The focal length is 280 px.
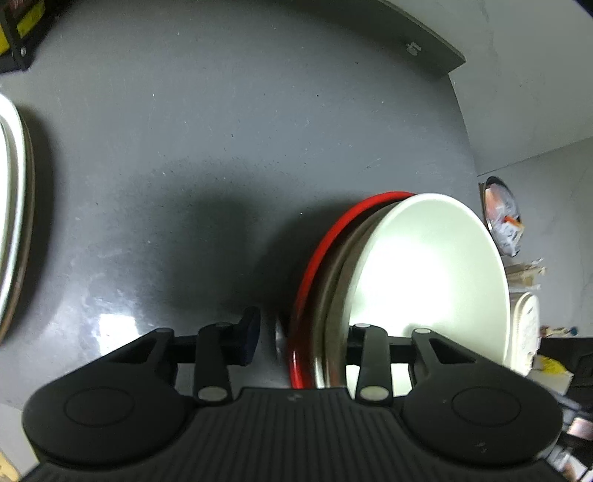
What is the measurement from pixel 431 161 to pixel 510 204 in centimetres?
52.4

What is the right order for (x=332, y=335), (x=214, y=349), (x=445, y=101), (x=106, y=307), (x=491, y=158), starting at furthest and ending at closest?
(x=491, y=158) > (x=445, y=101) > (x=106, y=307) > (x=332, y=335) > (x=214, y=349)

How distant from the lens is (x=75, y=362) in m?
0.133

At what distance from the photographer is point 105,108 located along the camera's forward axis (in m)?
0.157

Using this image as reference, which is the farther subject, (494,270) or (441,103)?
(441,103)

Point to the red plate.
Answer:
(315, 260)

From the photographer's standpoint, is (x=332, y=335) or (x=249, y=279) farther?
(x=249, y=279)

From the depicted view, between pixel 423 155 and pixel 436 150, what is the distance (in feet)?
0.114

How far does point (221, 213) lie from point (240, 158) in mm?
45

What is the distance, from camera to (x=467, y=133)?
34.9 centimetres

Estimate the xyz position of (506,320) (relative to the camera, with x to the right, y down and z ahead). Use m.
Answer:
(0.149, 0.050, 0.147)

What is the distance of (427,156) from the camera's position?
0.289 metres

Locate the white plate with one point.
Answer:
(426, 267)

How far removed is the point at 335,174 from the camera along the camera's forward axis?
230 mm

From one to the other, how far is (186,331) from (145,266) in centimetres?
5.0

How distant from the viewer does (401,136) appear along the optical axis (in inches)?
10.79

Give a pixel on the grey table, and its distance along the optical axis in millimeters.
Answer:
(222, 148), 193 millimeters

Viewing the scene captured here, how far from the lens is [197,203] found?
0.181 m

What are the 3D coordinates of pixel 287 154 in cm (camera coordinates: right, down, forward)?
(-0.6, -7.5, 21.3)

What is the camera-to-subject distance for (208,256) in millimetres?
181
